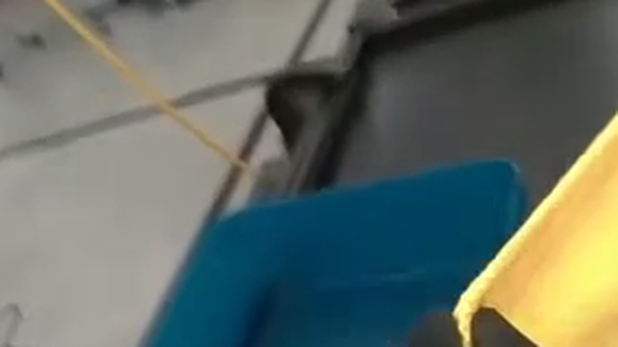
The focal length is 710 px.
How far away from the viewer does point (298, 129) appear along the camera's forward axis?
2.042ft

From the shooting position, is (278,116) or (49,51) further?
(49,51)

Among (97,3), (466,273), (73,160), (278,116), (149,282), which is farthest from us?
(97,3)

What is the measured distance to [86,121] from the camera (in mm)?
3523

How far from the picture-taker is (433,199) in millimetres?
363

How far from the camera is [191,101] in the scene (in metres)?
3.15

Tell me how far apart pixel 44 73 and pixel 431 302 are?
442.6 centimetres

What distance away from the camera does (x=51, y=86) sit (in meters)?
4.20

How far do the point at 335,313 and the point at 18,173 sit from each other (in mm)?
3296

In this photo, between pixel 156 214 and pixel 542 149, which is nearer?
pixel 542 149

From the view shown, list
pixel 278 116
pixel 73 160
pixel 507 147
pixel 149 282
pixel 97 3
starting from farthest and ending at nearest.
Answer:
pixel 97 3
pixel 73 160
pixel 149 282
pixel 278 116
pixel 507 147

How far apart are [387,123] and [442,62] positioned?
78 mm

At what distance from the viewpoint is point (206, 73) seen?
3.30m

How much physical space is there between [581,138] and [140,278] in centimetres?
200.6

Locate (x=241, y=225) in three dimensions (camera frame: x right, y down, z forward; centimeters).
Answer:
(-3.8, 3.1, 41.5)

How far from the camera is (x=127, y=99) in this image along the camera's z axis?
137.97 inches

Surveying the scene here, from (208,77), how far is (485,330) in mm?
3214

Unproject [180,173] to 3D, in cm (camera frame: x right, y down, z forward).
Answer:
(-46.3, 0.6, 268.4)

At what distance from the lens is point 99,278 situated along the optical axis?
7.859 ft

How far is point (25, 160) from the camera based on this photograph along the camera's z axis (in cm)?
354.1

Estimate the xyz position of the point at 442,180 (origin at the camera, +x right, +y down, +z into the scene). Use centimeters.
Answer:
(6.8, 0.4, 35.3)

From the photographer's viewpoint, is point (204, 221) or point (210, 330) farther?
point (204, 221)

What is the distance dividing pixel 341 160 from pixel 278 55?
8.514 ft
